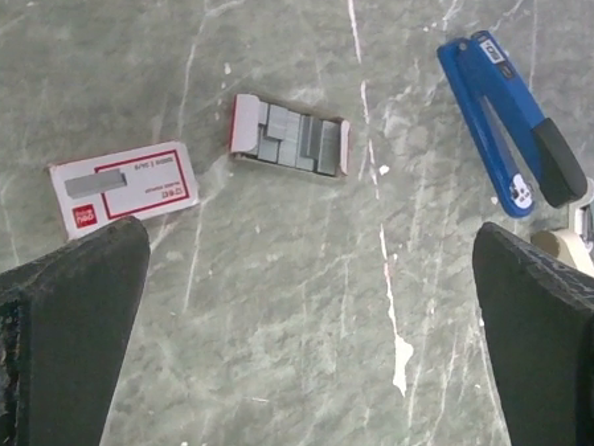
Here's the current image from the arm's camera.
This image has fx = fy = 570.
How far apart are the fingertips and the grey staple strip at [107, 180]? I need it in centimeters. Number only.
17.0
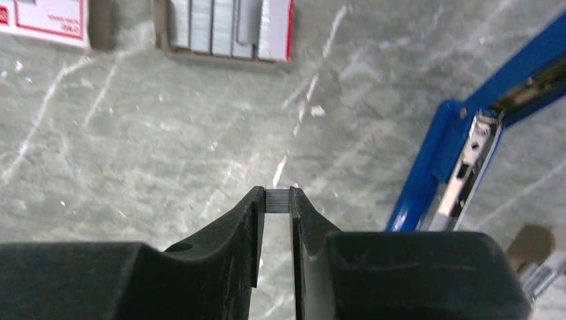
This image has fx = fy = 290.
How far apart are the fingertips and the white scuff at [340, 13]? I need it in centimeters. Number only.
11.4
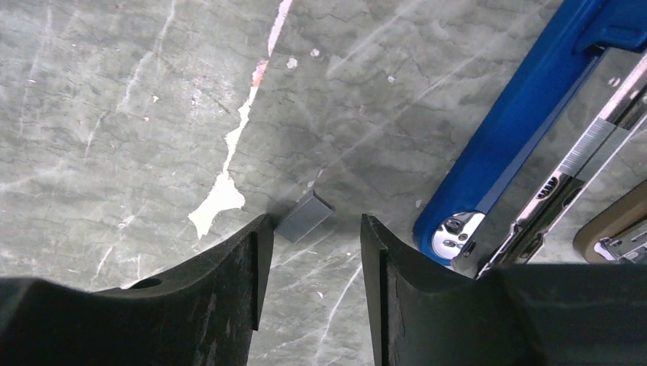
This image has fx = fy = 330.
How far apart are the fingertips and the short silvery-grey staple block at [306, 215]? I need it in centimeters. Number only.
0.6
